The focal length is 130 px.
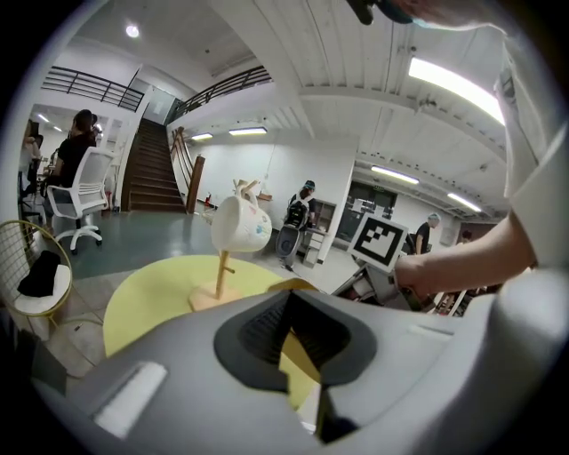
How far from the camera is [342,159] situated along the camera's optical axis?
2.513m

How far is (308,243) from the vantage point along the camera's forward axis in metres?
2.635

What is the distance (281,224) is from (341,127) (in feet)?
8.010

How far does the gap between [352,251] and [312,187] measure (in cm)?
202.5

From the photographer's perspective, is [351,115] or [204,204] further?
[204,204]

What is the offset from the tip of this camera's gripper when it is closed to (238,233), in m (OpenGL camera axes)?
(-0.084, 0.042, -0.096)

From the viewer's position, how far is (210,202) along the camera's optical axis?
13.050 ft

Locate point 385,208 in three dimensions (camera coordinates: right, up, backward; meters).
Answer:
(3.670, 0.663, -4.285)

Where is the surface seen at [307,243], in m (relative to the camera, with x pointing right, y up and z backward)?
(0.418, -0.356, -2.644)

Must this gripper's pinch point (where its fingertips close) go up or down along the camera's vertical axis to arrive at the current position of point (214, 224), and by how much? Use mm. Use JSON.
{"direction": "up", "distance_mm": 57}

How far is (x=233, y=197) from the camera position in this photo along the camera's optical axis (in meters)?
0.227

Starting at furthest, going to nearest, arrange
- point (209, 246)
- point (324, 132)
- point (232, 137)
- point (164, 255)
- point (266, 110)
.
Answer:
1. point (232, 137)
2. point (324, 132)
3. point (266, 110)
4. point (209, 246)
5. point (164, 255)

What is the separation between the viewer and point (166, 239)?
1.312 metres

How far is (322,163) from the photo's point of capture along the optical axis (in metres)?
2.667

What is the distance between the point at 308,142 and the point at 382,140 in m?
1.593

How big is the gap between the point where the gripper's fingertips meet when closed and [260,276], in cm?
47.1

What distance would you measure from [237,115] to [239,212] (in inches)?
146.39

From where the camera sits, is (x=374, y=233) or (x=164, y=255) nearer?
(x=374, y=233)

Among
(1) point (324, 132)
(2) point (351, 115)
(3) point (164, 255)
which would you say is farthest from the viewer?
(1) point (324, 132)

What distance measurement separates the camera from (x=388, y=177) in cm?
331.8

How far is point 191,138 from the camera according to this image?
3696 millimetres

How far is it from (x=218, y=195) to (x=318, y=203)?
303.6cm

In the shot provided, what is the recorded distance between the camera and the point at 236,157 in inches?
138.36

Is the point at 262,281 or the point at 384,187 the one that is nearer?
the point at 262,281

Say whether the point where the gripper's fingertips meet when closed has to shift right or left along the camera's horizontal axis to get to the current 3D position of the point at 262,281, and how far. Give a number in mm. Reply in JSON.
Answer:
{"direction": "left", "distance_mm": 103}

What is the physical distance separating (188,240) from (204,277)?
4.858 feet

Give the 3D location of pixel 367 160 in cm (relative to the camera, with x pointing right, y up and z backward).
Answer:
(204.7, 166.2, -287.4)
